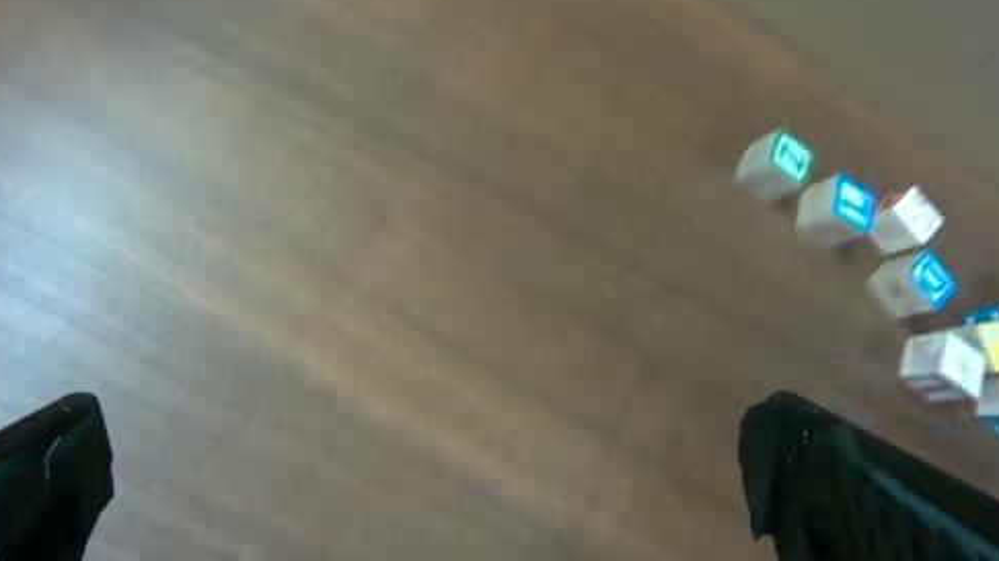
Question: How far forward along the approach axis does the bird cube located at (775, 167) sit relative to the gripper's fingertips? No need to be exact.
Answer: 32 cm

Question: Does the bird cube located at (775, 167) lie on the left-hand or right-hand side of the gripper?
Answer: Right

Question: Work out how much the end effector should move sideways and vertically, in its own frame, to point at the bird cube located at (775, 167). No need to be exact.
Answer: Right 21 cm, down 10 cm

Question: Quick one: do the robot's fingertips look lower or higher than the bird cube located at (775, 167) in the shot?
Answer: Lower

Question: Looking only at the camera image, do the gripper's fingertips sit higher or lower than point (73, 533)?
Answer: Higher

